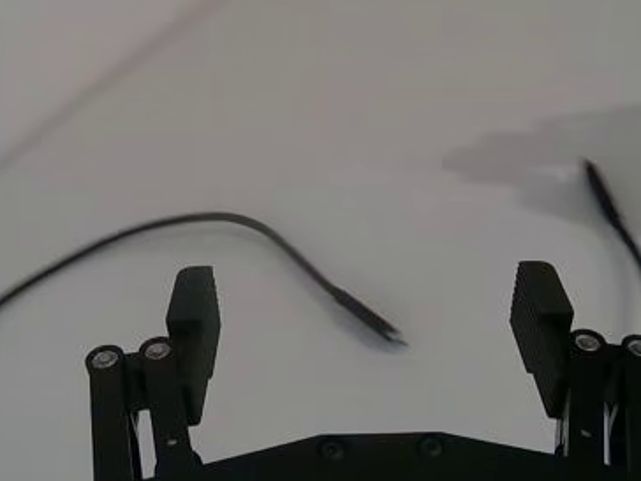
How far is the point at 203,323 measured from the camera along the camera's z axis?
0.533 ft

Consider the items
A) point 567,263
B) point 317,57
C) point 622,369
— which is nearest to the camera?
point 622,369

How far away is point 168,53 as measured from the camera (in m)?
0.62

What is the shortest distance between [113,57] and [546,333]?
0.51 m

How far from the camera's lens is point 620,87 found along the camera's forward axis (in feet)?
1.44

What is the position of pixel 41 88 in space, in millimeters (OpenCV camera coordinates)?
(-212, -115, 528)

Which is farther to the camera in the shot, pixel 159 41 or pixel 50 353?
pixel 159 41

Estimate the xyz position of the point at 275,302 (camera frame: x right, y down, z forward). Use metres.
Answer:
(-0.025, 0.034, 0.389)

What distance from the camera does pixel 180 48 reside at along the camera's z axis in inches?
24.78

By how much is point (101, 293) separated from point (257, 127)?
0.537 feet

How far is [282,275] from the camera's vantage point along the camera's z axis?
1.315 feet

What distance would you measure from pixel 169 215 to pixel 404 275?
170 millimetres

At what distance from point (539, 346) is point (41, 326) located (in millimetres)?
342

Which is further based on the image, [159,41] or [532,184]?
[159,41]

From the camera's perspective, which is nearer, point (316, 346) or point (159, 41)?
point (316, 346)

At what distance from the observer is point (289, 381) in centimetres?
35.1

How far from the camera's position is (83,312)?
1.392ft

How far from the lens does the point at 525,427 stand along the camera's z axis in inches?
11.84

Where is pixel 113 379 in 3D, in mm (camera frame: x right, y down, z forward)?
(-43, 29, 148)

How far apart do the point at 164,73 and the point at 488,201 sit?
1.093 ft

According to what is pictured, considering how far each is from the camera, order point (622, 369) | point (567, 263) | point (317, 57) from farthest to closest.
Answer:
point (317, 57) > point (567, 263) > point (622, 369)

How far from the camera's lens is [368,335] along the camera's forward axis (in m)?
0.35

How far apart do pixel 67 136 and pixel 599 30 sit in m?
0.41
